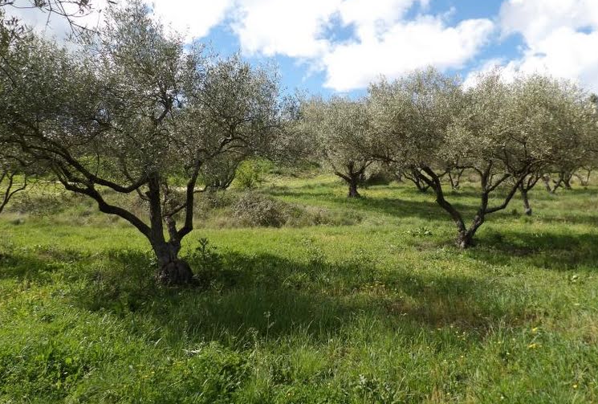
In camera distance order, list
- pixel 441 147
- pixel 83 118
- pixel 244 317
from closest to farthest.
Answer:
pixel 244 317 < pixel 83 118 < pixel 441 147

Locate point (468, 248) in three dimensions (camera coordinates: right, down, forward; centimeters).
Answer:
(725, 199, 1699)

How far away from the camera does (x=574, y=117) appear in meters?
17.4

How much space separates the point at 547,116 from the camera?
16558mm

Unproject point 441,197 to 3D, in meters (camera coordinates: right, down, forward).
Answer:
(6.71, -0.23, 18.76)

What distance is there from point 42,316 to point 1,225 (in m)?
18.6

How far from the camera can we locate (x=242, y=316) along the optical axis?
7947 mm

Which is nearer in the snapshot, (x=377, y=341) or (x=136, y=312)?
(x=377, y=341)

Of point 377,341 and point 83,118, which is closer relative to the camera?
point 377,341

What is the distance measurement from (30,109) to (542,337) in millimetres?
11388

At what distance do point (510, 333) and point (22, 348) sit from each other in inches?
316

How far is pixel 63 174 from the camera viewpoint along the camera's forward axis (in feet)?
37.2

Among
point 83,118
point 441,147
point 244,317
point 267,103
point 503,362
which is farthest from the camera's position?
point 441,147

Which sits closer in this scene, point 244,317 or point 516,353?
point 516,353

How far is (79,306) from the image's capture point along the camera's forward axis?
8.57 metres

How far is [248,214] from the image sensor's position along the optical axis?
2430 cm

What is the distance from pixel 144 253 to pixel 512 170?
52.7 ft

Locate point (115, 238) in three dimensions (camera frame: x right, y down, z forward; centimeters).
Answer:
(-849, 171, 1845)

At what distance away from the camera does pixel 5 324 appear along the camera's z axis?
7219 millimetres

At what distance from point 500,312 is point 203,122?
29.1 feet

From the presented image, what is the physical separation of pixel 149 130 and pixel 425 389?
873 cm

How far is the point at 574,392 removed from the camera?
498 cm

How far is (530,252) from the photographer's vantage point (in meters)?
16.6
